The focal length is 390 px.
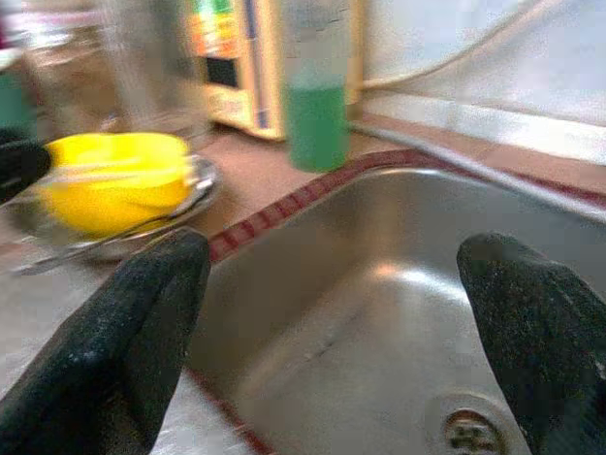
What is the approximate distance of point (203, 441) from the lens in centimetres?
15.1

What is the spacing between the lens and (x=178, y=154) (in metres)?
0.305

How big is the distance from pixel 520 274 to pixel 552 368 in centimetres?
1.8

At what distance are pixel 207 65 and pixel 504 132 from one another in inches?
13.26

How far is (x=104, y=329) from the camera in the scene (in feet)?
0.197

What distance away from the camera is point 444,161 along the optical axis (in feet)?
1.327

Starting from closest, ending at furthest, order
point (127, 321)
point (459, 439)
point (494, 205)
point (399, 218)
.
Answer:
point (127, 321) < point (459, 439) < point (494, 205) < point (399, 218)

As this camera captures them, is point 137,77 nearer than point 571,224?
No

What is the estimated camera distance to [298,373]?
38.8 centimetres

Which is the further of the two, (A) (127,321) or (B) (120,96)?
(B) (120,96)

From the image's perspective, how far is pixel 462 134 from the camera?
45.3 centimetres

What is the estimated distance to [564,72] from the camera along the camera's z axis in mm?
366

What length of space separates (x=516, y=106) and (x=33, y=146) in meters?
0.429

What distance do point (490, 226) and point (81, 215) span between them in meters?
0.358

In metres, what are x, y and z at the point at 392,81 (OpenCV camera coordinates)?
(0.110, -0.180, 0.477)

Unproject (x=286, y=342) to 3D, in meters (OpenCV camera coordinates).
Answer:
(-0.017, 0.117, 0.396)

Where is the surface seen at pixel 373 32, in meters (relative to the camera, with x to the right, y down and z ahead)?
(0.087, -0.239, 0.474)

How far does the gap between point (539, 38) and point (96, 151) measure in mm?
417

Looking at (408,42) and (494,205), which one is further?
(408,42)

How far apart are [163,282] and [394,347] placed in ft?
1.229

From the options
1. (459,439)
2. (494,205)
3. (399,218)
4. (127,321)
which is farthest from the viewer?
(399,218)

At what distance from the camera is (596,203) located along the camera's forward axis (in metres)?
0.327

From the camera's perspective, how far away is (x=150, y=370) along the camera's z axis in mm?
67
